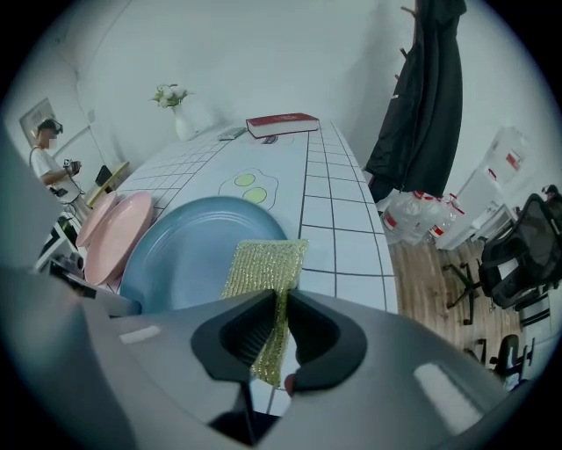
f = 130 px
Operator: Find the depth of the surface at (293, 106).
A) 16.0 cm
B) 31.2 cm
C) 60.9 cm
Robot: C
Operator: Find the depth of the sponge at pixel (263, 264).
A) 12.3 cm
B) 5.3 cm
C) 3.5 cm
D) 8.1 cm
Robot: A
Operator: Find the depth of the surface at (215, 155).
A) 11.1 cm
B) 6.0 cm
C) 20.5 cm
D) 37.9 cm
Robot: D
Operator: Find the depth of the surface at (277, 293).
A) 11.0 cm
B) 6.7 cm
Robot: A
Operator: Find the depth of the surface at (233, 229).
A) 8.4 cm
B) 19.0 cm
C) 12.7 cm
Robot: B
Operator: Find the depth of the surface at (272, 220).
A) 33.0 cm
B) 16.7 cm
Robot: B
